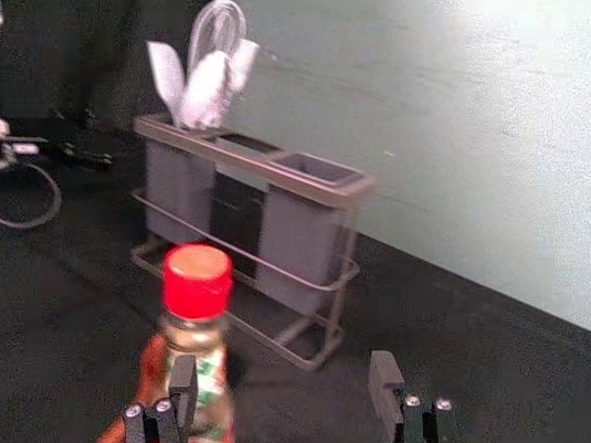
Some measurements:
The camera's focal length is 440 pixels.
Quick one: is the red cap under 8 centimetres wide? Yes.
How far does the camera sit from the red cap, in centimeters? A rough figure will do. 20
